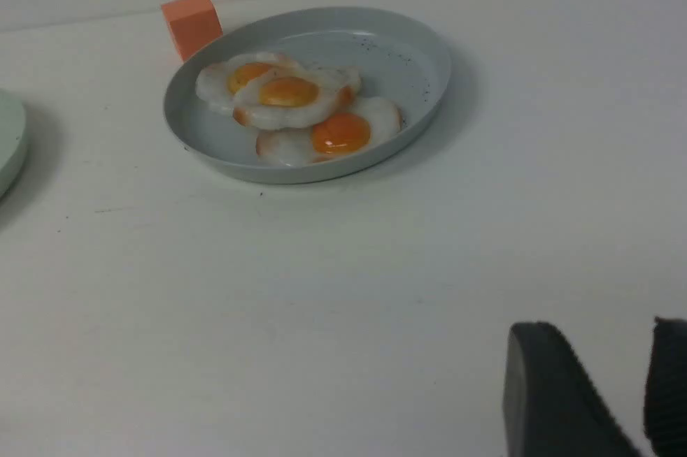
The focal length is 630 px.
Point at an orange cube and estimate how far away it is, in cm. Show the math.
Location: (192, 20)
Edges: (170, 34), (217, 15)
Size in pixels = sqrt((217 - 170)**2 + (34 - 15)**2) = 51 px
Actual size ~ 3.7 cm
Depth = focal length * actual size / size in pixels = 630 * 3.7 / 51 = 45.7 cm
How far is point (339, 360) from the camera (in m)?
0.28
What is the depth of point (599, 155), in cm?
35.2
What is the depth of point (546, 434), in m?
0.08
